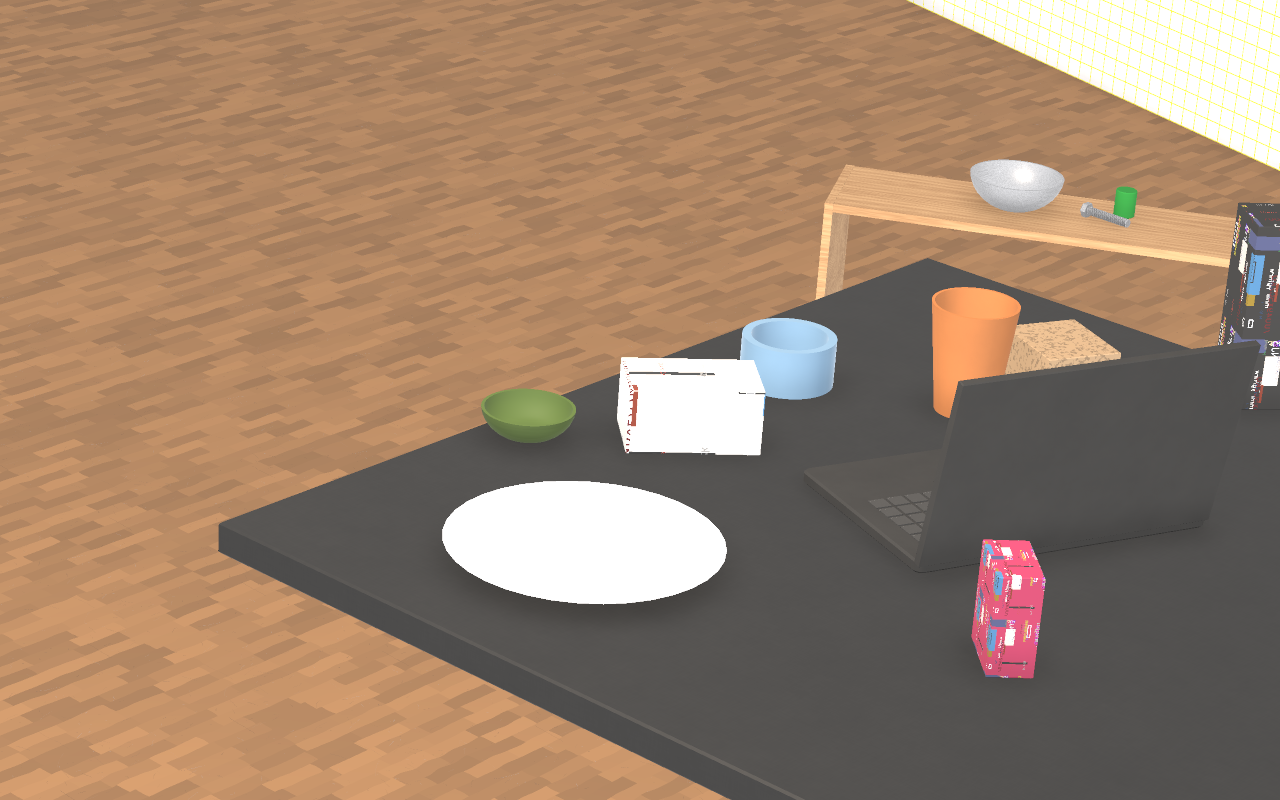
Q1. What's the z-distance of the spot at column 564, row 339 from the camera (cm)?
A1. Roughly 572 centimetres.

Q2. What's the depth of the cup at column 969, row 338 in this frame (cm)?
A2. Roughly 316 centimetres.

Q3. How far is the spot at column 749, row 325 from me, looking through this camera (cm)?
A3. Roughly 326 centimetres.

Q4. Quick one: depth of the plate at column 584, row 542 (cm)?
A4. Roughly 288 centimetres.

